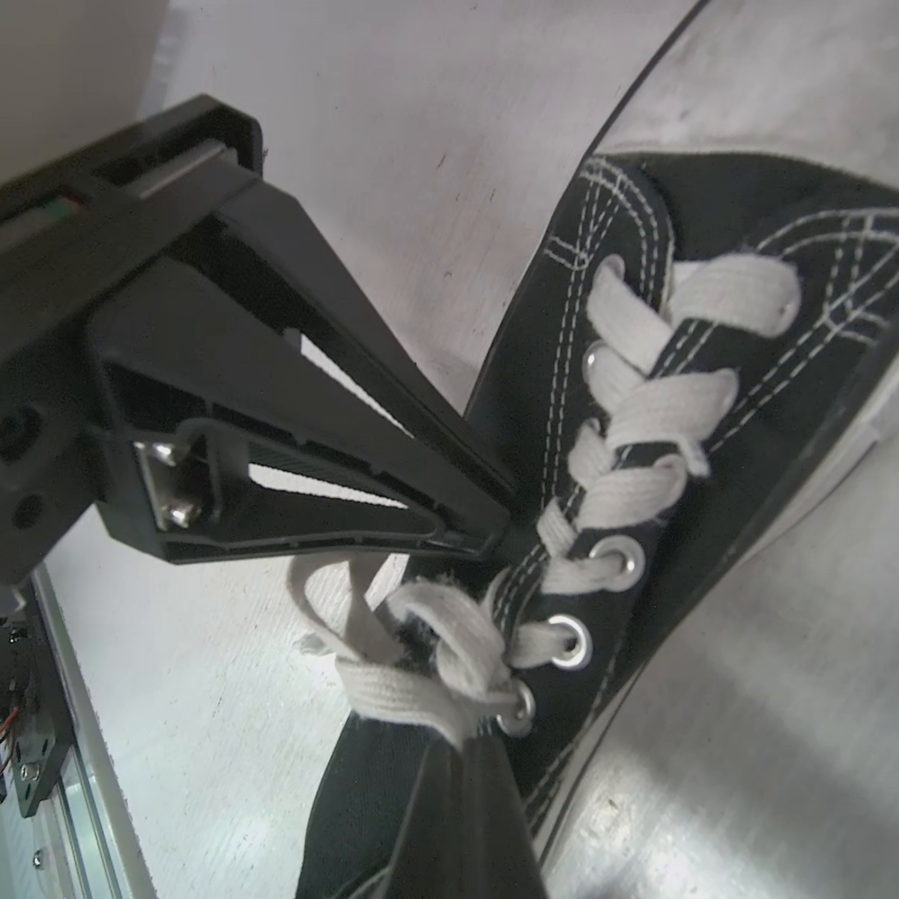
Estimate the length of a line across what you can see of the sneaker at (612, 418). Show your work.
True size ≈ 7.6 cm
Edge pixels: (491, 348), (792, 523)
Size in the image = √((792 - 491)² + (523 - 348)²) = 348 px
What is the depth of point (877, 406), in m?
0.085
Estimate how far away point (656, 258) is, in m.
0.101
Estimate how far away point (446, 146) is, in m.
0.191
